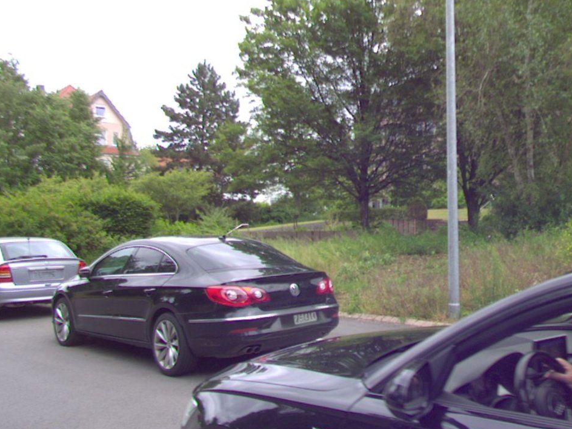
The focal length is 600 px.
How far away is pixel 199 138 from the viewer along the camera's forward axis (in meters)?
45.3

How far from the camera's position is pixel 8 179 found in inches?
1432

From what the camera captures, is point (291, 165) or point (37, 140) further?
point (37, 140)

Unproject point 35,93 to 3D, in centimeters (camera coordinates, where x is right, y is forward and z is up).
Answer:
(-1545, 4140, 740)

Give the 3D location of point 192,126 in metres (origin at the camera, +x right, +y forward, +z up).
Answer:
(-6.64, 46.58, 6.28)

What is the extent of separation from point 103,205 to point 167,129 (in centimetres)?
2084

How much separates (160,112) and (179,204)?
18.3 metres

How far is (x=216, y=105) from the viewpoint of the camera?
154ft

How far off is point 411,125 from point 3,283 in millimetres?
11819

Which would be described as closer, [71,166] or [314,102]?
[314,102]

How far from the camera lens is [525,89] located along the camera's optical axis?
10.3 meters

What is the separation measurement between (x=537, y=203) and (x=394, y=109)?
785 centimetres

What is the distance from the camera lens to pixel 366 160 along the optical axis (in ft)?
62.3

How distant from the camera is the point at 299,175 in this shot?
18250mm

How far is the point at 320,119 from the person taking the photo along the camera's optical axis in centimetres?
1799

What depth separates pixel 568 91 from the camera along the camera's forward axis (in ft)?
37.4

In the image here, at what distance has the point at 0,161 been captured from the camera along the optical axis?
3622 cm

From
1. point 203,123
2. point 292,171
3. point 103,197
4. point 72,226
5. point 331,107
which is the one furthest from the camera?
point 203,123

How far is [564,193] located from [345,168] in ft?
25.1

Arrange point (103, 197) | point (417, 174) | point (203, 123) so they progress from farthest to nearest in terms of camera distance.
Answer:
point (203, 123) → point (103, 197) → point (417, 174)

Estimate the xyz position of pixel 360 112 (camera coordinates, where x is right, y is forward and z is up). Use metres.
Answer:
(2.32, 18.31, 3.02)

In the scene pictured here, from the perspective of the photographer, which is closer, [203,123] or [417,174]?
[417,174]

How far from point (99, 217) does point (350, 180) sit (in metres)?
10.5
